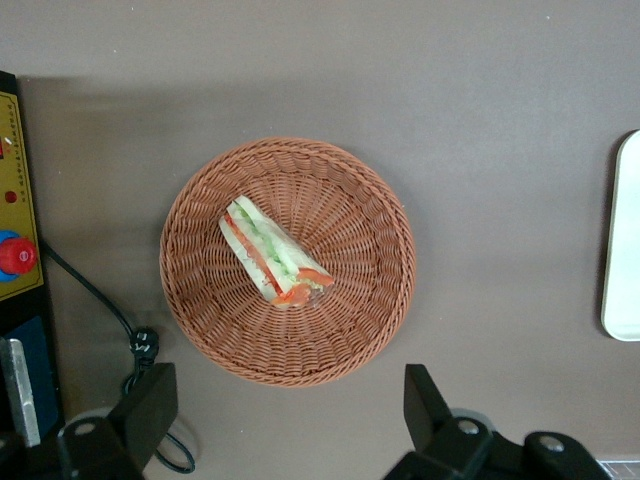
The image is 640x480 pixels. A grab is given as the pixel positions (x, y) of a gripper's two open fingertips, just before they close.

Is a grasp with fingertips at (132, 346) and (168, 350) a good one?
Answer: Yes

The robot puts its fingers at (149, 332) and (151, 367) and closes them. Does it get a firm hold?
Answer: No

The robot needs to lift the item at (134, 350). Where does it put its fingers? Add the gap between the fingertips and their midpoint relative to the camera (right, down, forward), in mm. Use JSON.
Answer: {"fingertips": [[127, 316], [162, 371]], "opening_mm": 88, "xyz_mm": [-237, 133, 516]}

